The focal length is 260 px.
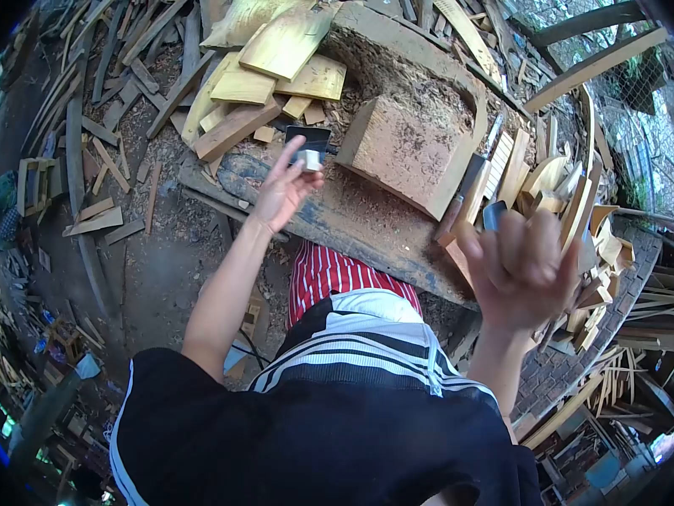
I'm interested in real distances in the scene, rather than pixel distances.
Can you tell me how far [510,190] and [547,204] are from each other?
0.420 feet

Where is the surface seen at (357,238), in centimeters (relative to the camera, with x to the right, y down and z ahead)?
(5.1, -3.6, 65.4)

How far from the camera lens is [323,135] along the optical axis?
1.777ft

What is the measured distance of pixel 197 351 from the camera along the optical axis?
0.805ft

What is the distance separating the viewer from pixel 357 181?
1.991ft

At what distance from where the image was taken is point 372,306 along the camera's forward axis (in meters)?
0.394

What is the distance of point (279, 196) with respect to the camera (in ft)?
1.253

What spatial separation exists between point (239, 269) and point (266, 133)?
1.089 ft

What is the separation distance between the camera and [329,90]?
470mm

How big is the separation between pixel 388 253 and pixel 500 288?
51.2 centimetres

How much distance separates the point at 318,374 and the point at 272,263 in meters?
1.173

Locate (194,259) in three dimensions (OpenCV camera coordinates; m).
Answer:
(-0.769, 0.033, 1.251)

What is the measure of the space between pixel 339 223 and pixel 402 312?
1.009 feet

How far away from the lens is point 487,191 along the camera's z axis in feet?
1.979

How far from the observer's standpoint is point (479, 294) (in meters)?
0.197

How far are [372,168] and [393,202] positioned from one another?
207 millimetres

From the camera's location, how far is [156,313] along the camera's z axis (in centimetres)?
135.6

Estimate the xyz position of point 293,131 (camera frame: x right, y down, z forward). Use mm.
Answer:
(-95, -264, 514)
